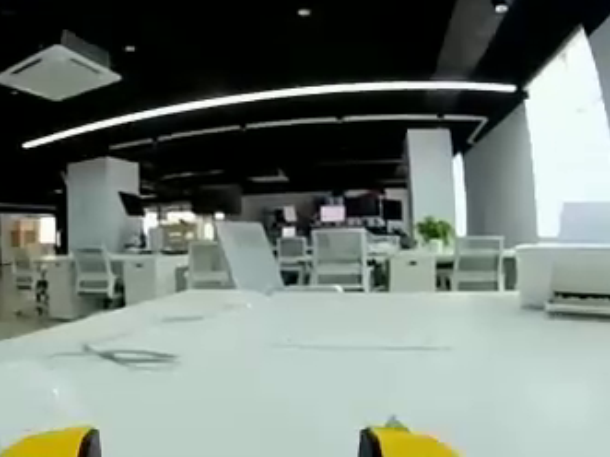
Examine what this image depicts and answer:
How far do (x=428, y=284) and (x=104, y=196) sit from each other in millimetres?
4765

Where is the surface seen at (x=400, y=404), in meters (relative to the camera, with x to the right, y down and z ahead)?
(0.107, 0.180, 0.370)

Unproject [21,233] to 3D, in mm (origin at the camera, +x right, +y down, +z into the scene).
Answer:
(-4187, 2, 4679)

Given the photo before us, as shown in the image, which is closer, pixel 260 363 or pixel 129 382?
pixel 129 382

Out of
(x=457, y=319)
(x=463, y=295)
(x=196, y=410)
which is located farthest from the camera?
(x=463, y=295)

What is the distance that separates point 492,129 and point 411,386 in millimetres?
5936

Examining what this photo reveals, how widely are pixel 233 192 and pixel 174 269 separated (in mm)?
1139

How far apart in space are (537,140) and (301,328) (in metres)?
4.501

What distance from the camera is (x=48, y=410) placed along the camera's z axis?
0.776 ft

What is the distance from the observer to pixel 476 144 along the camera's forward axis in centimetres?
613.3

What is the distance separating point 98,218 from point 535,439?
610.9 centimetres

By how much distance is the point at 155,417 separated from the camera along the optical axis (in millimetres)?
322

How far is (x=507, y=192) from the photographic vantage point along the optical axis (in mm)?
5001

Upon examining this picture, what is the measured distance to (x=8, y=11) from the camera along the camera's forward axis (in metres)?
1.988

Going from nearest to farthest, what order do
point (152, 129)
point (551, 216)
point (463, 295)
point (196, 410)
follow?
1. point (196, 410)
2. point (463, 295)
3. point (551, 216)
4. point (152, 129)

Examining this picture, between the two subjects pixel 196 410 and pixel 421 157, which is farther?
pixel 421 157

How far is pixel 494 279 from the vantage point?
3025 mm

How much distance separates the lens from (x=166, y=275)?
375.9 cm

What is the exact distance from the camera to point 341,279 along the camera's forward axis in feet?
10.577

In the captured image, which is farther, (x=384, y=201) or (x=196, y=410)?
(x=384, y=201)

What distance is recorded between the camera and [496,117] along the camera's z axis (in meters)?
5.269

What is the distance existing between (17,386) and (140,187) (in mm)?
5956

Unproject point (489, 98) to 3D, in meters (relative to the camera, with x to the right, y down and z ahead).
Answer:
(2.659, -1.824, 4.842)
